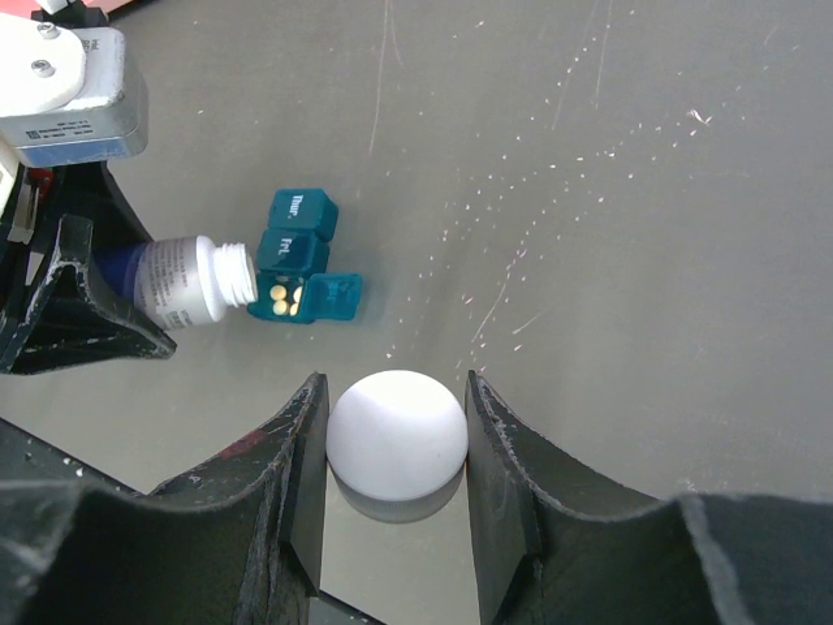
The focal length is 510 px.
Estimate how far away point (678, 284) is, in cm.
26.2
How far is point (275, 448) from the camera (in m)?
0.09
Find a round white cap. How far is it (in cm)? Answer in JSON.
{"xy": [397, 436], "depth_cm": 13.1}
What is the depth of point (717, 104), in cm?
28.2
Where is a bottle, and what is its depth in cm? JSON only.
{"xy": [184, 283], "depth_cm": 26.8}
